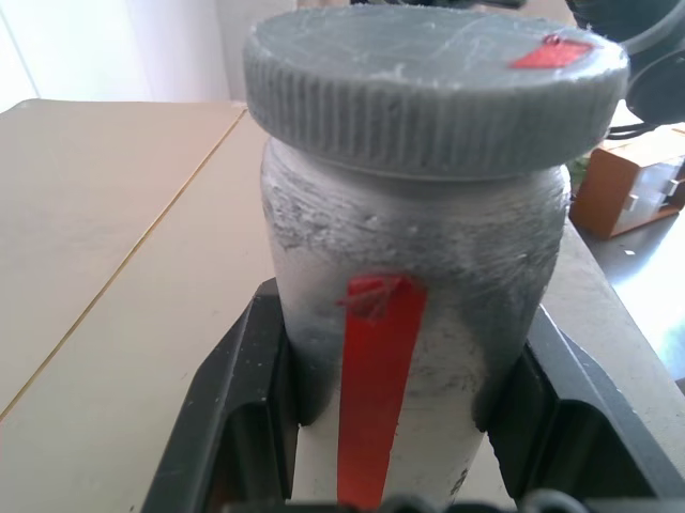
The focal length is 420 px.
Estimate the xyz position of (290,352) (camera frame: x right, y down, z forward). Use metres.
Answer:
(-0.009, 0.015, 0.070)

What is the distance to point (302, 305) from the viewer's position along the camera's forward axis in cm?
6.1

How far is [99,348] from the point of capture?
27.3cm

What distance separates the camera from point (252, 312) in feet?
0.238

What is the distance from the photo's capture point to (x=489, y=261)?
0.054 m

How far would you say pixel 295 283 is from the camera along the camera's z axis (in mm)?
60

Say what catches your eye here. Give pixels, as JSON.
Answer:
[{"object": "grey ribbed lid", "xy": [428, 96]}]

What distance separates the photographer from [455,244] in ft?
0.174

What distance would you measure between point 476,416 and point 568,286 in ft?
0.949

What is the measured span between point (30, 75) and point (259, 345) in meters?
0.898

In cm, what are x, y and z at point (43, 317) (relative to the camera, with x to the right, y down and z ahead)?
(-21.2, 4.1, 29.4)

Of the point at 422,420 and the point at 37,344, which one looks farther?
the point at 37,344

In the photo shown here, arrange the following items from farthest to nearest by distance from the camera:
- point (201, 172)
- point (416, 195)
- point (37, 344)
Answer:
point (201, 172)
point (37, 344)
point (416, 195)

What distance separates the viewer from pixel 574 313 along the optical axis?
0.296 m

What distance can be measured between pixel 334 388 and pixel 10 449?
0.805 feet

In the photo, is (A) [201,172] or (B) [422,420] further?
(A) [201,172]

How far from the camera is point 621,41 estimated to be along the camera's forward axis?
0.259 metres
